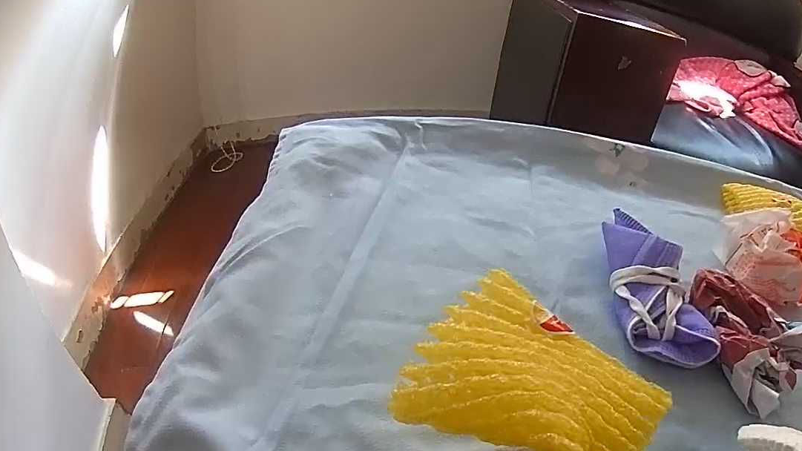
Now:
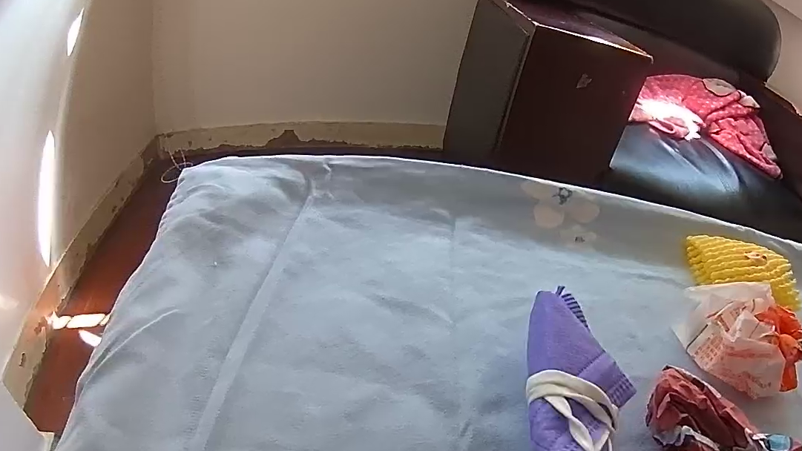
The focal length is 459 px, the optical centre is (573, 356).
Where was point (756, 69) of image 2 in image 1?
[785, 50]
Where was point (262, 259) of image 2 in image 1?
[372, 191]
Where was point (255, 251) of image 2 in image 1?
[365, 185]
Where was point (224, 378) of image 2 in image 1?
[350, 271]
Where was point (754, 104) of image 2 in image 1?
[784, 84]
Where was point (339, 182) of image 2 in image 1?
[431, 136]
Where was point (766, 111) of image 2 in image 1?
[797, 90]
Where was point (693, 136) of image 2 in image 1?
[728, 114]
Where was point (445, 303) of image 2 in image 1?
[530, 223]
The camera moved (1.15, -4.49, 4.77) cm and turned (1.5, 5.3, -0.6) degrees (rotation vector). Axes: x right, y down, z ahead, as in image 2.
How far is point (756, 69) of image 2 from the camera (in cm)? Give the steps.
Same point in image 1: (785, 50)
Lens distortion: too large to triangulate
Estimated depth ≈ 107.8 cm
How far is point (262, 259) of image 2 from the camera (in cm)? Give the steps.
Same point in image 1: (372, 191)
Lens distortion: too large to triangulate
Estimated depth ≈ 17.8 cm
